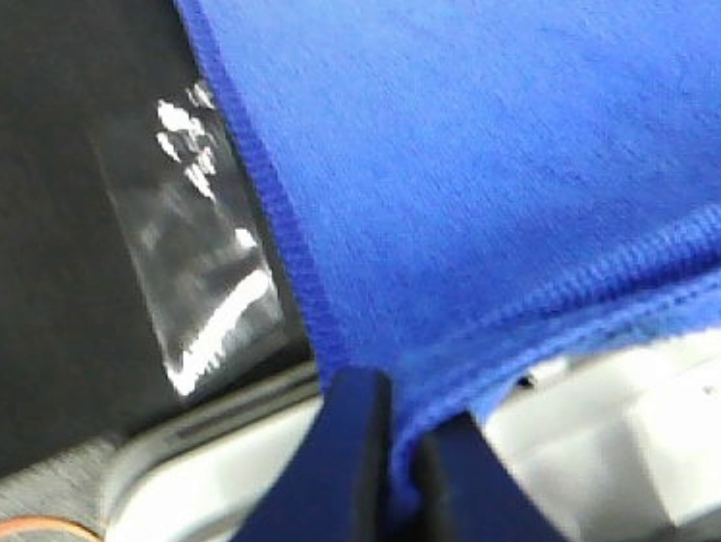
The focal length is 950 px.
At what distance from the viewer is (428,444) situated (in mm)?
98

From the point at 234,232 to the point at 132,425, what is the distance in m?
0.077

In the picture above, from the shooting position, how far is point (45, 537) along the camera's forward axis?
1.095m

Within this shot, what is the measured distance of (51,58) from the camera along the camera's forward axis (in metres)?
0.332

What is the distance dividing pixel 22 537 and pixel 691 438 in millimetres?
768

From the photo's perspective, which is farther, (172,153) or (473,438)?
(172,153)

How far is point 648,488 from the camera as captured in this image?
61.5cm

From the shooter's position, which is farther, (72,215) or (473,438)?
(72,215)

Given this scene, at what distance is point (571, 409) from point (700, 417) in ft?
0.294

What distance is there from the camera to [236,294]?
0.354m

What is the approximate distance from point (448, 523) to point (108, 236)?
276 millimetres

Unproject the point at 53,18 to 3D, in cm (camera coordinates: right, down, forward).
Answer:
(-10.7, -8.8, 33.1)

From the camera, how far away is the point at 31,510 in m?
1.091

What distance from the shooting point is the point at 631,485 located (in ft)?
2.004

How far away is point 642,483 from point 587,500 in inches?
1.61

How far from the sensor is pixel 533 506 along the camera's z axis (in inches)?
3.44

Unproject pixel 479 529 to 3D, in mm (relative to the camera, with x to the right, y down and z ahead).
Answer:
(10, 22, 83)

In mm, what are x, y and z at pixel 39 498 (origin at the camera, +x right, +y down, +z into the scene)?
(-352, 248, 1092)

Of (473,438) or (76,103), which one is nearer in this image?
(473,438)

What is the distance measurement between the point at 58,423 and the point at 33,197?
0.259 feet

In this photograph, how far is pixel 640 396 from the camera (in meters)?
0.613
